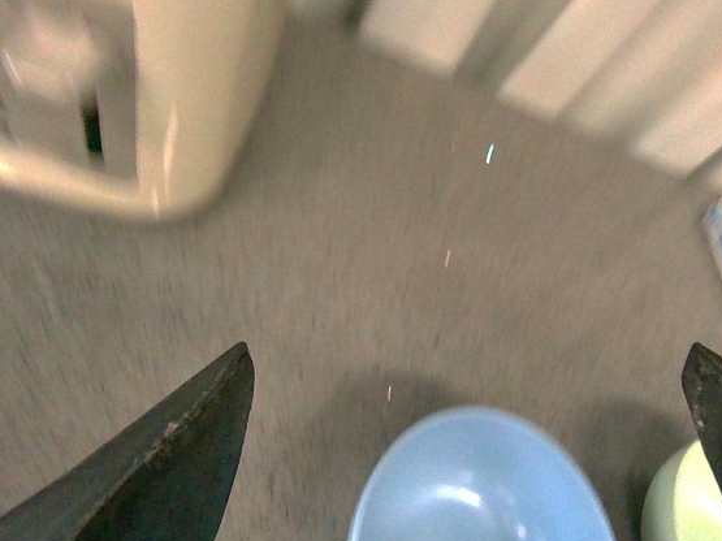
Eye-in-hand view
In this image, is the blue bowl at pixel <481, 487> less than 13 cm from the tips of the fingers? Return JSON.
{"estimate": false}

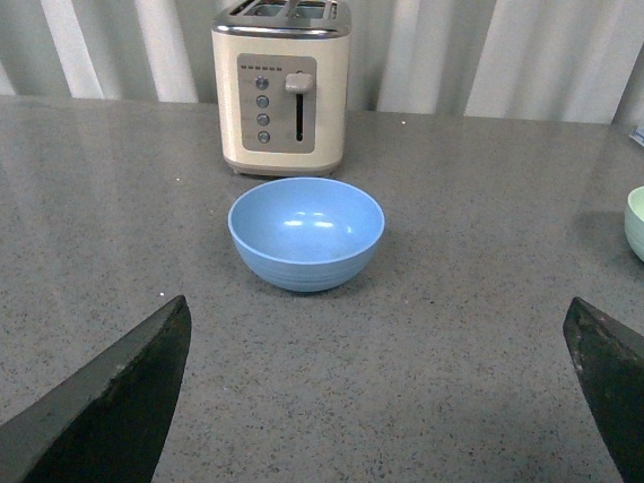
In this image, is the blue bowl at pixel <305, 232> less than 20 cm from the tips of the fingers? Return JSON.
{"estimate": false}

